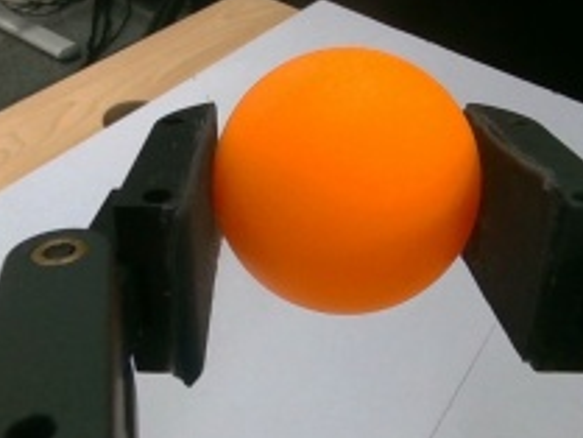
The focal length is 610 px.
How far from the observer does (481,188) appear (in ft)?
0.333

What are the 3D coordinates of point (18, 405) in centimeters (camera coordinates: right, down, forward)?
(-2.4, 1.7, 5.4)

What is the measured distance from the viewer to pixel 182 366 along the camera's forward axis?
0.292 ft

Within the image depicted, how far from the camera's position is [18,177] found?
0.438 metres

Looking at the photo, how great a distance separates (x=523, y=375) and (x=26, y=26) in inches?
74.88

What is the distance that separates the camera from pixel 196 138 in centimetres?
10.0

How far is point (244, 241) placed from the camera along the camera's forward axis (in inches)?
3.99

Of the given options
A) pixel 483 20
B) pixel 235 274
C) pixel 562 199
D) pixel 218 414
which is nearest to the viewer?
pixel 562 199

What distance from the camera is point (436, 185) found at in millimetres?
95

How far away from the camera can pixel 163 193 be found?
0.275 ft

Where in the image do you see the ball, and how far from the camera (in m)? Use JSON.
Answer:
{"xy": [347, 182], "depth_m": 0.092}

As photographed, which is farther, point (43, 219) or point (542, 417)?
point (43, 219)

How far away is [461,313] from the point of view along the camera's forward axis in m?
0.352

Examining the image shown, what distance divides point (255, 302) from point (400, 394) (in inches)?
3.70

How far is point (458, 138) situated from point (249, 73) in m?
0.440

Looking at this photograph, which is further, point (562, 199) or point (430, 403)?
point (430, 403)

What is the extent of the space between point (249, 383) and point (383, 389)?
0.226 feet

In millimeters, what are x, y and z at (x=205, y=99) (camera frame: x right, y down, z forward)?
(-69, -97, 485)
